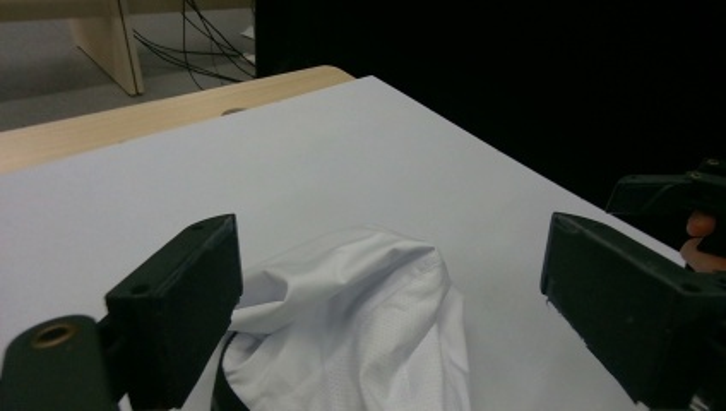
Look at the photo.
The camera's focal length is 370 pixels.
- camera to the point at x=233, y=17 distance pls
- About 96.1 in.
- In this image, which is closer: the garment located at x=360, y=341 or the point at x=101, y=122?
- The garment located at x=360, y=341.
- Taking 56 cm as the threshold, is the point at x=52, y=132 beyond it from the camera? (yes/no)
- No.
